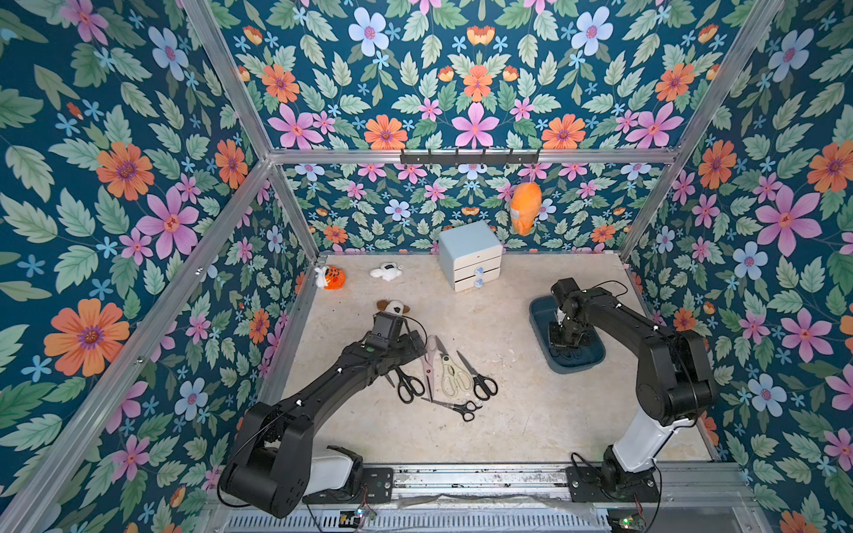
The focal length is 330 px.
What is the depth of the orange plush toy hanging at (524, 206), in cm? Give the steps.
Endpoints: (514, 227), (535, 184)
Real size ~ 14.7 cm
Apparent size = sqrt((535 - 514)**2 + (227 - 184)**2) = 48 px
Depth = focal length * real size / apparent size = 330 * 14.7 / 48 = 101.1 cm
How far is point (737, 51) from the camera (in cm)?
74.4
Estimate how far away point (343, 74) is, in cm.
79.8
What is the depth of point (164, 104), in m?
0.638
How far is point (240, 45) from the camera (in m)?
0.755
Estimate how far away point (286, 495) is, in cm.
42.2
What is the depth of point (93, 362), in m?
0.517
